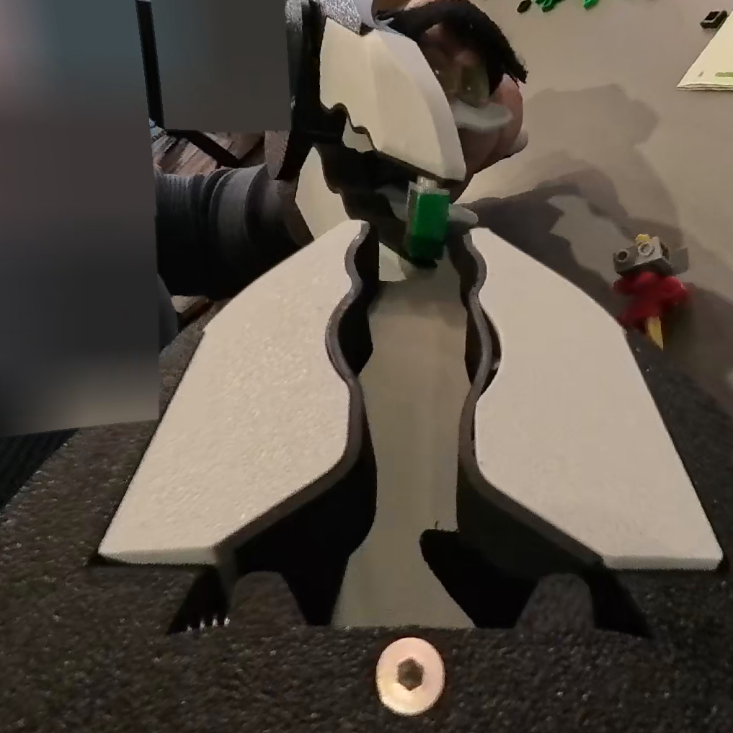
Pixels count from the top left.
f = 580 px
> Let me know the depth of point x=300, y=400. Report lengths in centimetres. Reply in plain English.
Roughly 8.4 centimeters.
> Compared with point x=662, y=535, is point x=489, y=95 closer to the camera? Answer yes or no.
No.
> Where along the depth axis is point x=406, y=334, counting from the camera, in centimetres? Reply in plain English.
Point x=406, y=334 sits about 29.2 centimeters away.
> Tell me the distance from the camera to point x=350, y=177. Report lengths in centimetres. Reply in plain English.
Estimated at 19.2 centimeters.
> which one is more distant point x=653, y=445 or point x=442, y=305
Reply in plain English.
Point x=442, y=305 is further away.
